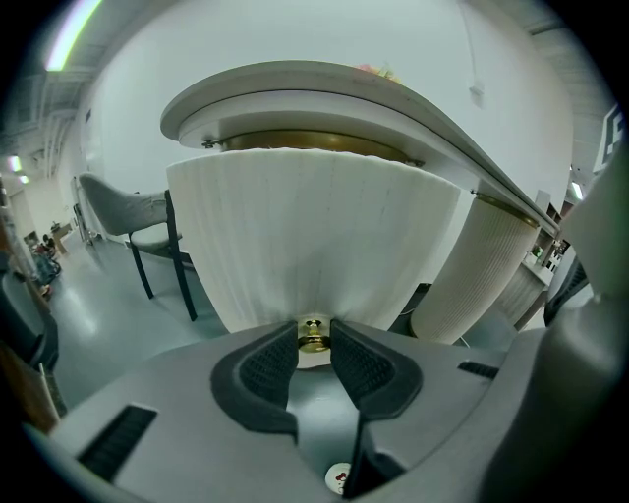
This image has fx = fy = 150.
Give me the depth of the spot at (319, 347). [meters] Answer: 0.098 meters.
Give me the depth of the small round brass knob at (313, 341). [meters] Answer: 0.098 meters.
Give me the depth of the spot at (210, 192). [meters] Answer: 0.065 meters.
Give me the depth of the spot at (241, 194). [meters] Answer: 0.063 meters.
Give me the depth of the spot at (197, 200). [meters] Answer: 0.069 meters.
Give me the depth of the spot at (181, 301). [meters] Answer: 0.714 meters.
